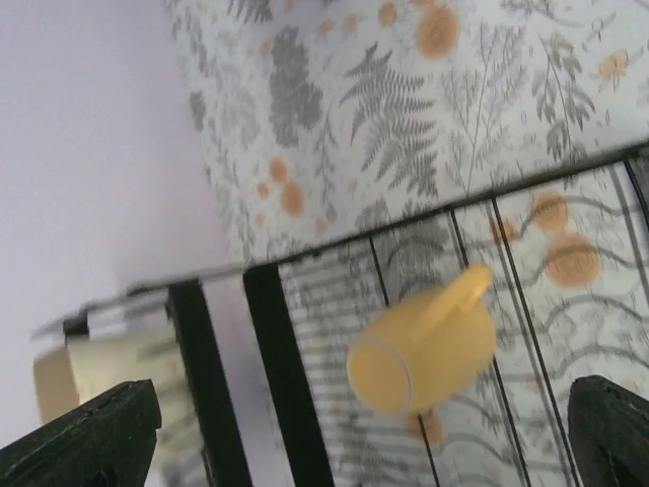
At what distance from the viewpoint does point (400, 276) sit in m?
0.421

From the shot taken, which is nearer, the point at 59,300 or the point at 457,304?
the point at 457,304

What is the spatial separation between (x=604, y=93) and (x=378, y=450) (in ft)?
1.322

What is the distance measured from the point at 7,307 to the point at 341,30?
1.401 feet

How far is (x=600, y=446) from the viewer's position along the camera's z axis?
0.078 metres

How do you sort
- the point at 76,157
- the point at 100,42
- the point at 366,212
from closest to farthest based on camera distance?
the point at 366,212
the point at 76,157
the point at 100,42

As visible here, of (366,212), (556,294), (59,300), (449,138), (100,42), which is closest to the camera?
(556,294)

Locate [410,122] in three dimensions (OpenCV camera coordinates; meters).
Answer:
(0.078, -0.109, 0.391)

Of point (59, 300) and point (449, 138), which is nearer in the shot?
point (449, 138)

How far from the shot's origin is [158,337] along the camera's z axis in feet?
0.926

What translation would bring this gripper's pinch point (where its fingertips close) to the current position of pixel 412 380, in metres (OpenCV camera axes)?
(0.048, 0.053, 0.180)

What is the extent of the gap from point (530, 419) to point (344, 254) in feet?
0.764

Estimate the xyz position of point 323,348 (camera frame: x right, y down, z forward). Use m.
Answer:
(0.000, 0.122, 0.514)

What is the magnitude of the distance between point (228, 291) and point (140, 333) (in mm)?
331

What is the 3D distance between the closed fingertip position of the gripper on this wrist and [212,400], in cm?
14.2

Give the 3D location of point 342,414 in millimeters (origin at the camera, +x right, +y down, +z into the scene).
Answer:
(21, 199, 510)

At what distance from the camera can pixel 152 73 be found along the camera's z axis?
2.005 ft

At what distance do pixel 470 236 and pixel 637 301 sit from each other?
5.09 inches

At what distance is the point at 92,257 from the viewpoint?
509 millimetres

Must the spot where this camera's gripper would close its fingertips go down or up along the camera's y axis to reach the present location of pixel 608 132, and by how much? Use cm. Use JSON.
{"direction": "up", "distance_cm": 11.0}

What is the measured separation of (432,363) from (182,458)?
0.543ft

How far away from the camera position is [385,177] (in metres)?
0.420

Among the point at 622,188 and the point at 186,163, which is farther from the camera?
the point at 186,163

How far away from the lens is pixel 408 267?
0.413 metres

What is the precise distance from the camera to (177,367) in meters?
0.270

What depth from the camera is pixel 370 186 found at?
0.433m

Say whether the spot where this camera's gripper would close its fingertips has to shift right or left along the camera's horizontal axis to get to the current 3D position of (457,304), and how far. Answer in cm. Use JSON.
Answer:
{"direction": "right", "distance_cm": 8.7}
